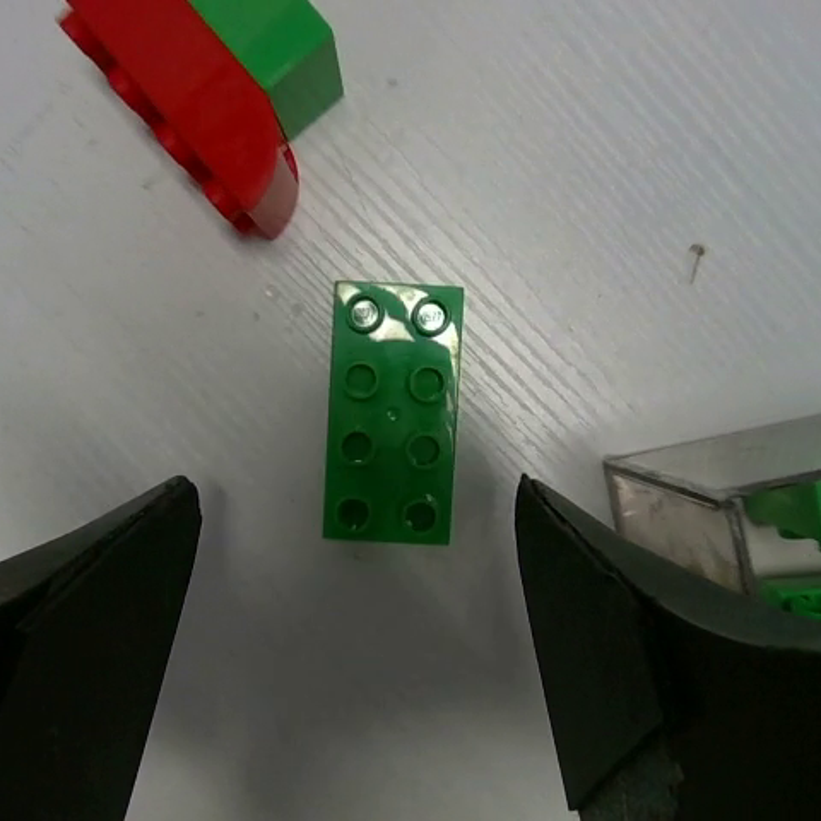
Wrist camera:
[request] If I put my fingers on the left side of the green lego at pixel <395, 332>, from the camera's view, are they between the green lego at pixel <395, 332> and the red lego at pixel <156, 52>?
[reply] yes
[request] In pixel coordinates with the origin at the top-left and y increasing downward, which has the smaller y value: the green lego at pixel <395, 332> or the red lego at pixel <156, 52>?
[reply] the red lego
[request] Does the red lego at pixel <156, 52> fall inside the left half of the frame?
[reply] yes
